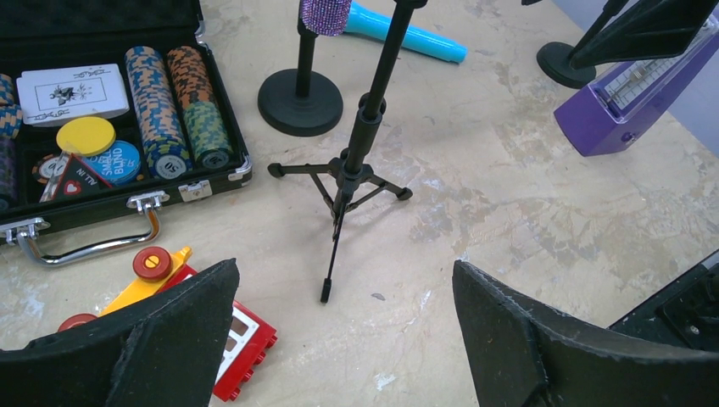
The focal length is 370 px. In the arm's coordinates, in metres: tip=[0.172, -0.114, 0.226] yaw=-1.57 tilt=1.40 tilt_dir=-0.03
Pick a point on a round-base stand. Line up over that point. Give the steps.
Round-base stand: at (303, 116)
Where the gripper would land: (307, 357)
Error right in the picture ≈ -0.031 m
Error up in the picture ≈ 0.275 m
Picture right, in the arm's axes = (cos(yaw), sin(yaw)) = (cos(-1.57), sin(-1.57)) = (0.001, -1.000)
Picture up, in the arm's axes = (-sin(yaw), cos(yaw)) = (1.000, 0.001)
Move = error right × picture right + error up × picture up = -0.031 × (0.001, -1.000) + 0.275 × (1.000, 0.001) = (0.275, 0.031) m
Target = tip + move = (0.172, -0.114) + (0.275, 0.031) = (0.447, -0.083) m
Distance to move = √(0.275² + 0.031²) = 0.277 m
Lined up already (within 0.02 m)? 0.277 ≥ 0.02, so no
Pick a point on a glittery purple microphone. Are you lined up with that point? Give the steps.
Glittery purple microphone: at (320, 20)
Where the gripper would land: (307, 357)
Error right in the picture ≈ -0.022 m, ignoring height (the point only appears right of the landing spot because of the viewpoint)
Error up in the picture ≈ 0.210 m
Picture right, in the arm's axes = (cos(yaw), sin(yaw)) = (cos(-1.57), sin(-1.57)) = (0.001, -1.000)
Picture up, in the arm's axes = (-sin(yaw), cos(yaw)) = (1.000, 0.001)
Move = error right × picture right + error up × picture up = -0.022 × (0.001, -1.000) + 0.210 × (1.000, 0.001) = (0.210, 0.022) m
Target = tip + move = (0.172, -0.114) + (0.210, 0.022) = (0.382, -0.092) m
Distance to move = √(0.210² + 0.022²) = 0.211 m
Lined up (within 0.02 m)? 0.211 ≥ 0.02, so no
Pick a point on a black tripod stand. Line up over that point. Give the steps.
Black tripod stand: at (353, 173)
Where the gripper would land: (307, 357)
Error right in the picture ≈ 0.021 m
Error up in the picture ≈ 0.136 m
Picture right, in the arm's axes = (cos(yaw), sin(yaw)) = (cos(-1.57), sin(-1.57)) = (0.001, -1.000)
Picture up, in the arm's axes = (-sin(yaw), cos(yaw)) = (1.000, 0.001)
Move = error right × picture right + error up × picture up = 0.021 × (0.001, -1.000) + 0.136 × (1.000, 0.001) = (0.136, -0.021) m
Target = tip + move = (0.172, -0.114) + (0.136, -0.021) = (0.308, -0.135) m
Distance to move = √(0.136² + (-0.021)²) = 0.138 m
Lined up already (within 0.02 m)? 0.138 ≥ 0.02, so no
